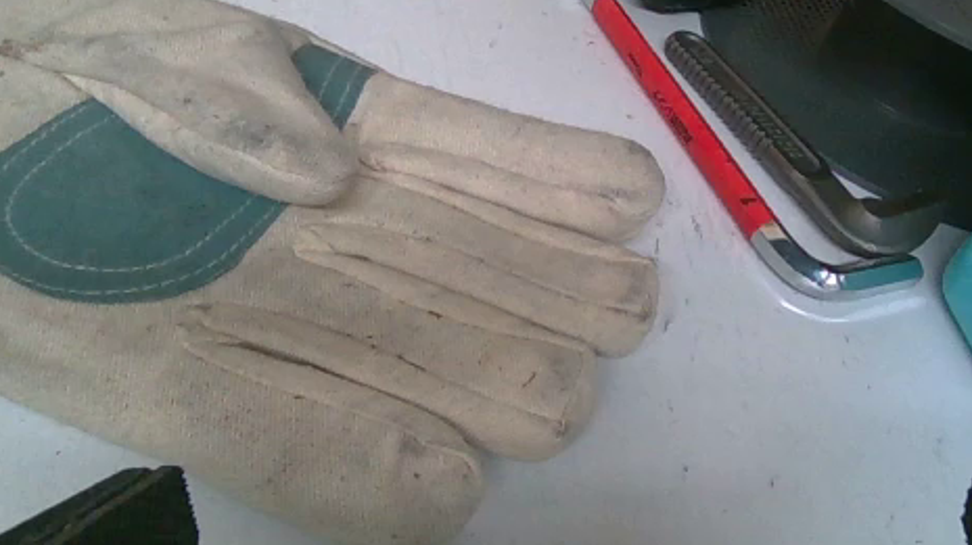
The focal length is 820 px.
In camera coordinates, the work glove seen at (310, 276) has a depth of 18.5 centimeters.
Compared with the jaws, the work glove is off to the left.
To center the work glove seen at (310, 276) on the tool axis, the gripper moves 5.9 centimeters left and 2.2 centimeters down.
